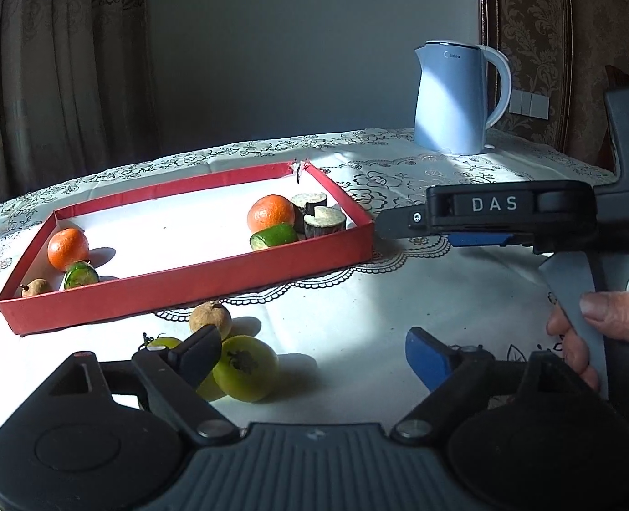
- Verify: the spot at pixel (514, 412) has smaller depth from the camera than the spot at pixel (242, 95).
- Yes
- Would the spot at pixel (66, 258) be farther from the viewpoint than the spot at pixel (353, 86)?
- No
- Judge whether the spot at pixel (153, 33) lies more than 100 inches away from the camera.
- No
